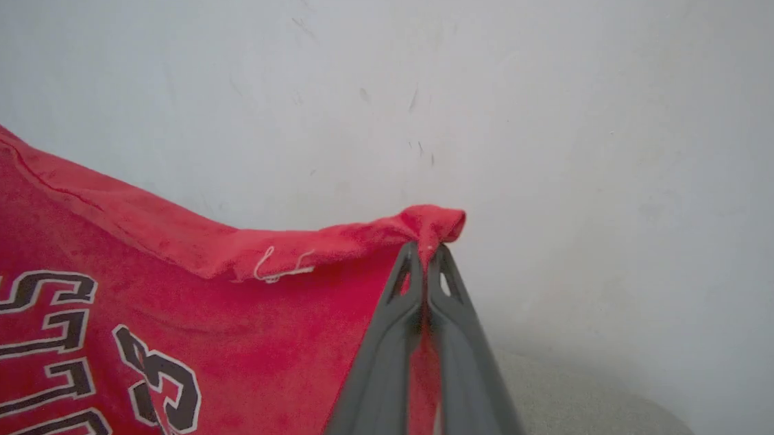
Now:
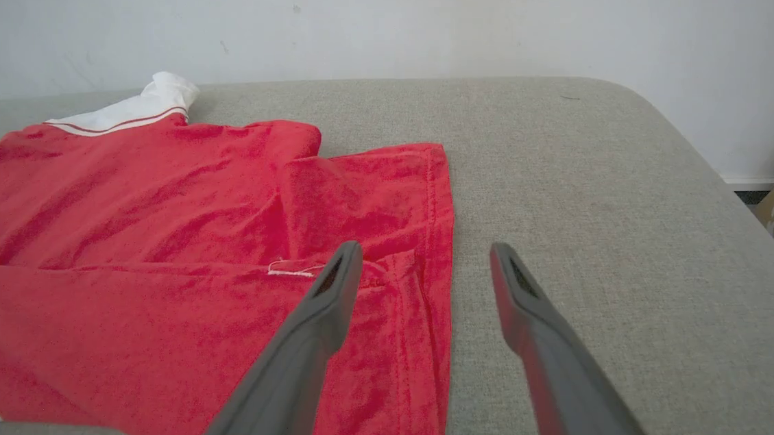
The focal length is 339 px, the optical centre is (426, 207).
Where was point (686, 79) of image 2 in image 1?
[762, 411]
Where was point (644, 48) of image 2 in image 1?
[723, 375]
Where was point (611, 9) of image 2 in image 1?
[696, 337]
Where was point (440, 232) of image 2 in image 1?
out of view
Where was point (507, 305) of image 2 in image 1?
on the gripper
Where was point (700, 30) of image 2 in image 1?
out of view
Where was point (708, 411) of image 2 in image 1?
out of view
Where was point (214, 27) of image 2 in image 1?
[321, 224]
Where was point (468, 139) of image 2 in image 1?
out of view
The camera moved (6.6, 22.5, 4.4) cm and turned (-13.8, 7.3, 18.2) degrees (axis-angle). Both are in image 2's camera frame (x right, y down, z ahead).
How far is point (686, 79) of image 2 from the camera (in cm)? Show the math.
Same point in image 1: (762, 411)
Lens distortion: too large to triangulate
Depth by eye ≈ 53.3 cm
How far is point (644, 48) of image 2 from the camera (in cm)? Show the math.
Same point in image 1: (723, 375)
Lens distortion: too large to triangulate
Depth by eye ≈ 49.9 cm
